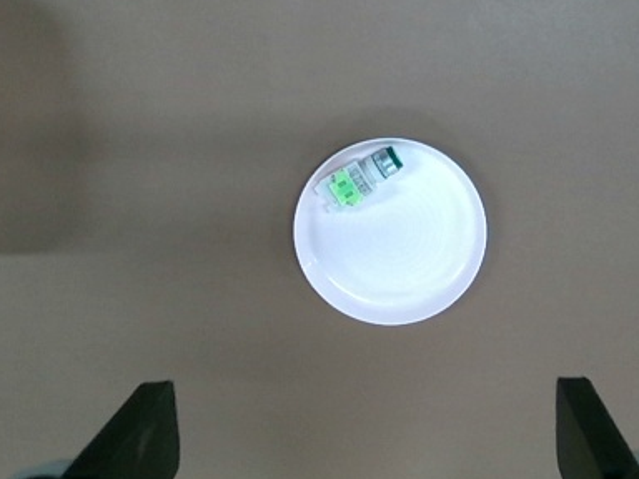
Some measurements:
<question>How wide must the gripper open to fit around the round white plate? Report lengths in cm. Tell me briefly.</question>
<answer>It's about 18.4 centimetres across.</answer>
